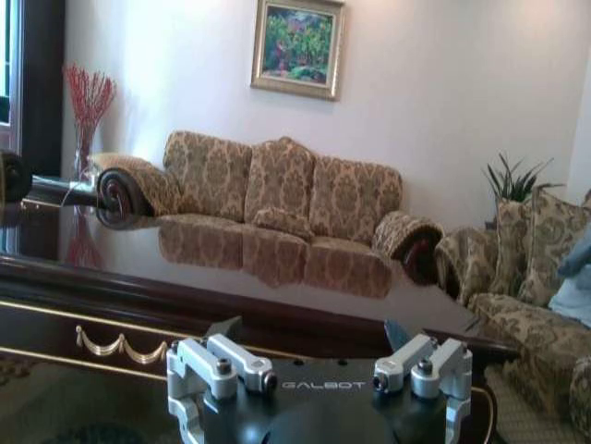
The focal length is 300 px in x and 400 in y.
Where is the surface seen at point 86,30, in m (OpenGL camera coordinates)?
(-2.012, 1.384, -2.838)

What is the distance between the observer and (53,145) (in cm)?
281.4

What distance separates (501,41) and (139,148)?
11.376 ft

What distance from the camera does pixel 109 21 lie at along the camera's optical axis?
9.277ft

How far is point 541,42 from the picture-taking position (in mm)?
2725

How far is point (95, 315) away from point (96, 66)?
2830mm

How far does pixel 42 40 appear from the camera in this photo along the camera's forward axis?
260.4 cm

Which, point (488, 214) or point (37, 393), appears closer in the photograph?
point (37, 393)

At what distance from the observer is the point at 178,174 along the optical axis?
2.543m

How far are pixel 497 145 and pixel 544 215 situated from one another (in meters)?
1.609

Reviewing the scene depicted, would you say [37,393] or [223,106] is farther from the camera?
[223,106]

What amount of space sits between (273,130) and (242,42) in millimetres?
679

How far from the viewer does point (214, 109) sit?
9.351 ft

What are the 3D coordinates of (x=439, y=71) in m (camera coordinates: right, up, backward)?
(1.300, 1.060, -2.764)

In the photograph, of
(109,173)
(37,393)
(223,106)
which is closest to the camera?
(37,393)

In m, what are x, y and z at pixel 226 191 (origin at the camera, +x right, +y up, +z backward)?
(-0.604, 0.210, -2.535)

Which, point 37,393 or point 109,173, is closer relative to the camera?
point 37,393

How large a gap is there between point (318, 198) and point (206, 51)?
1503 millimetres

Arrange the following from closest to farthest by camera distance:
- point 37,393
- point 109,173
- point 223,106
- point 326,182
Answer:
1. point 37,393
2. point 109,173
3. point 326,182
4. point 223,106

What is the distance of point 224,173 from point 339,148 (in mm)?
1069

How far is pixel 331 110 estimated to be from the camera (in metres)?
2.816

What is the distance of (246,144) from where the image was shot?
8.625 feet

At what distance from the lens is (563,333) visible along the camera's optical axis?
3.671ft
